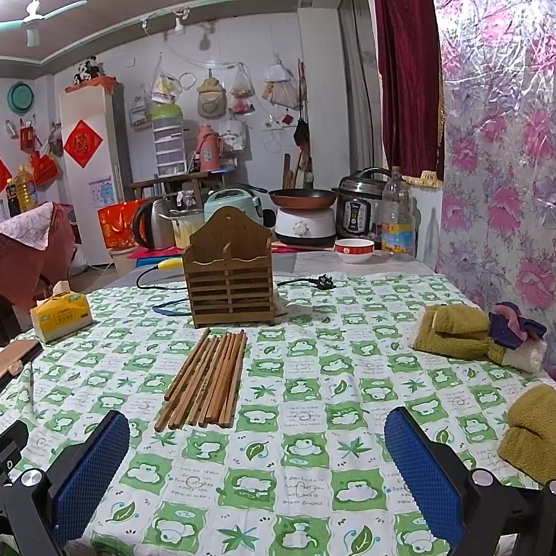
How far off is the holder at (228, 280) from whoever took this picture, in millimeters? 503
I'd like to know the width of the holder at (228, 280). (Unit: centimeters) 14.4
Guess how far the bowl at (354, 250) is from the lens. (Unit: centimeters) 84.4
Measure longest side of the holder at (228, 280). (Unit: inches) 8.1
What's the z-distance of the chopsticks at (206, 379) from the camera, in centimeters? 38.4
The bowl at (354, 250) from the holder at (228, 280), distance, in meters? 0.490
